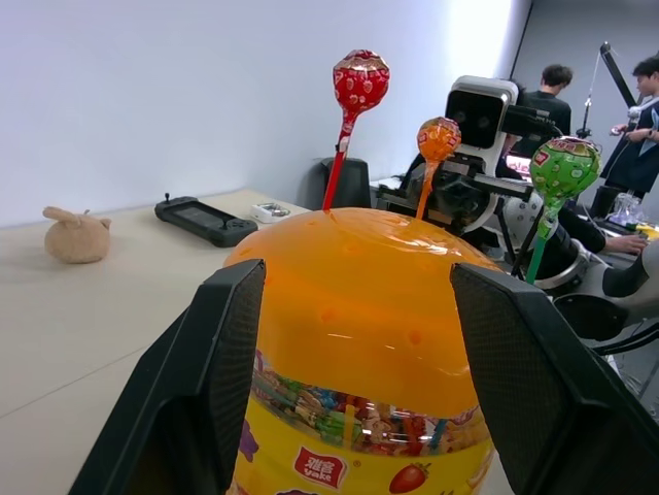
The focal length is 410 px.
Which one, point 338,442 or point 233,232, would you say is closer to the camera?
point 338,442

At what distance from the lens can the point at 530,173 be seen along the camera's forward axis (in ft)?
0.642

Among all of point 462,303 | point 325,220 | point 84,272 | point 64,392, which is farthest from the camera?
point 84,272

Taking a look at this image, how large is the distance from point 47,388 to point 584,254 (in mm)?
488

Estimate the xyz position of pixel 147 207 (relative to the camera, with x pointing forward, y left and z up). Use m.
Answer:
(0.838, 0.370, 0.093)

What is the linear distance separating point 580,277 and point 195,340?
396 mm

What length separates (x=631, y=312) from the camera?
350mm

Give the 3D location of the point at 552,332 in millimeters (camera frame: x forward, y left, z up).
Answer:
(66, -37, -13)

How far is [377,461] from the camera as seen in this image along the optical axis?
0.143m

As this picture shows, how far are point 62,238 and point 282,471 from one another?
489 millimetres

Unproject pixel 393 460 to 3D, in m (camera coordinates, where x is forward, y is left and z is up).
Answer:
(0.143, -0.024, -0.074)

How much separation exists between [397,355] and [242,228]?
607mm

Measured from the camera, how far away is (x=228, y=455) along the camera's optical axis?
0.230 feet

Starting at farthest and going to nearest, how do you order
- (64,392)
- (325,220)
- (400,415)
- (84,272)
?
(84,272) → (64,392) → (325,220) → (400,415)

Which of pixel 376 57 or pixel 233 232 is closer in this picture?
pixel 376 57

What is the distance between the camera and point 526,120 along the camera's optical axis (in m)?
0.274

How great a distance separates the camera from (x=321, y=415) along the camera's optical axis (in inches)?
5.63

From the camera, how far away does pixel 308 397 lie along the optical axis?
0.472 ft

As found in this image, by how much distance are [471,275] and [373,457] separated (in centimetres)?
8.5

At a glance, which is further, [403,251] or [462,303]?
[403,251]

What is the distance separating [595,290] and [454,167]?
0.197 m

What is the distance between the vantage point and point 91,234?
53.2cm

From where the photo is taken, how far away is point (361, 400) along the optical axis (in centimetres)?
13.9
